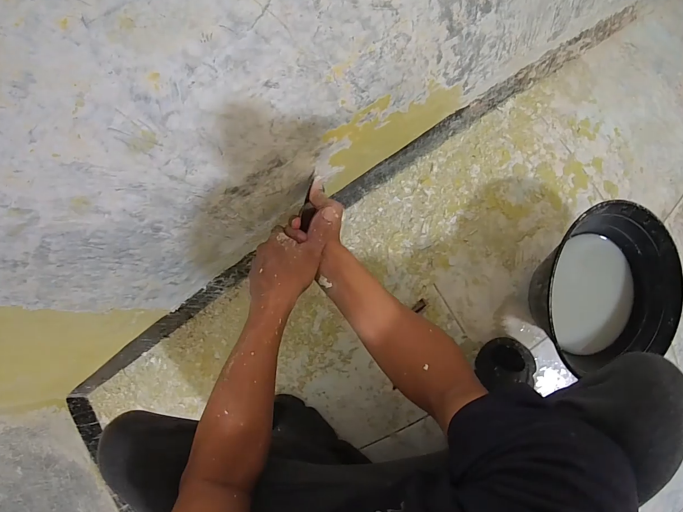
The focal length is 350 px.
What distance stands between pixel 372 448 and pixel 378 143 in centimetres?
56.6

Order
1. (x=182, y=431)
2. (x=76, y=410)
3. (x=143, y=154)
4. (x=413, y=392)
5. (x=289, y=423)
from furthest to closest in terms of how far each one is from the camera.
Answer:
(x=76, y=410) → (x=289, y=423) → (x=413, y=392) → (x=182, y=431) → (x=143, y=154)

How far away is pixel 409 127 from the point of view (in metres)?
0.50

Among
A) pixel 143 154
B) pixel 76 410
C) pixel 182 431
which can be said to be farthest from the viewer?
pixel 76 410

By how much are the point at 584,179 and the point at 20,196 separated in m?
0.85

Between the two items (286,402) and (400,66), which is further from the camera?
(286,402)

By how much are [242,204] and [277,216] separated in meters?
0.09

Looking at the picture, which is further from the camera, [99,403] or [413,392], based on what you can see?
[99,403]

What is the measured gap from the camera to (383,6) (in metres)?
0.25

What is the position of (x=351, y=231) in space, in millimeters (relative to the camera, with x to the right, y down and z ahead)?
(19, -46, 656)

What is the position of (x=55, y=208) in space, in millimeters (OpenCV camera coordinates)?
(-263, -44, 236)

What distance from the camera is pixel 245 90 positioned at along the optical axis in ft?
0.87

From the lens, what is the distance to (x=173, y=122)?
0.823ft

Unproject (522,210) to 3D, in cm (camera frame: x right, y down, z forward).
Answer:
(34.3, -8.3, 58.1)

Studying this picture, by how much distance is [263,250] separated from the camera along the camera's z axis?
0.44 meters

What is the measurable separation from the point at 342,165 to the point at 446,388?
1.093 feet

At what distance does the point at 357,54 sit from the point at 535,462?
0.37 metres

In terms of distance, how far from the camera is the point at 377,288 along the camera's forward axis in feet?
1.38

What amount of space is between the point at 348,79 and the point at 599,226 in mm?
392

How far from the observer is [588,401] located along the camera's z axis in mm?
204

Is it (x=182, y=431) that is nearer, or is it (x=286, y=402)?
(x=182, y=431)

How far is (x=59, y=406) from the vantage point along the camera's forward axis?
2.320 ft

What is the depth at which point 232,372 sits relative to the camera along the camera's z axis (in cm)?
34.7
